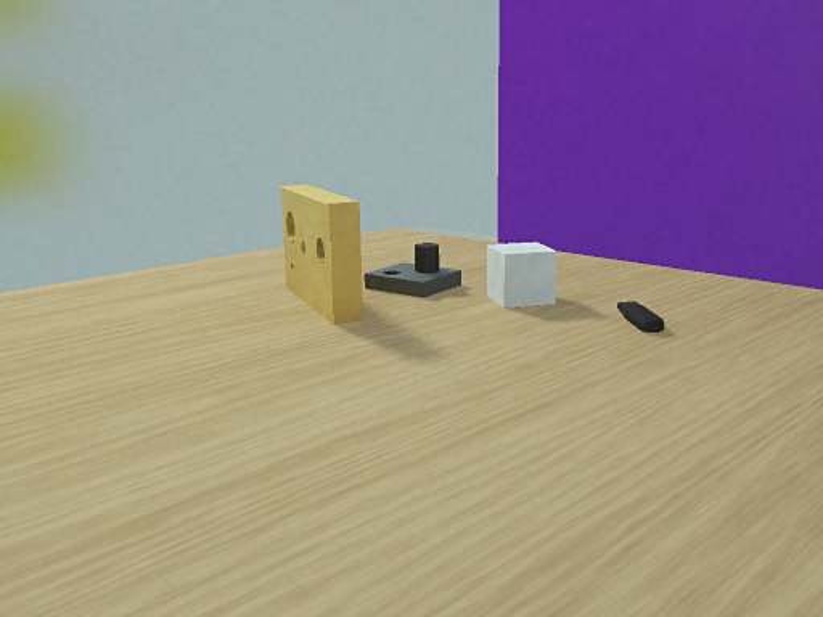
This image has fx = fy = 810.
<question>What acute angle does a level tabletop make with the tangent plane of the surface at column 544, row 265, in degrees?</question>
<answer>90 deg</answer>
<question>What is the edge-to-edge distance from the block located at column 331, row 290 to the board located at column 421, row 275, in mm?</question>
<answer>36 mm</answer>
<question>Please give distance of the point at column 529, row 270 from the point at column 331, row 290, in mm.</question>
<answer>152 mm</answer>
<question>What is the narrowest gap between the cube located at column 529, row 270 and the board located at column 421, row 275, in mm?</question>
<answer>39 mm</answer>
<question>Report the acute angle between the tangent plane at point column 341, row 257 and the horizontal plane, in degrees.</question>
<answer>90 deg</answer>
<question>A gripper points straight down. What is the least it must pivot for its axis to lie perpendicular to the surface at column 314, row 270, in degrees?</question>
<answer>89 deg</answer>
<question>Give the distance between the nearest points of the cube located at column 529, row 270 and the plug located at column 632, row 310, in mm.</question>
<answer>50 mm</answer>
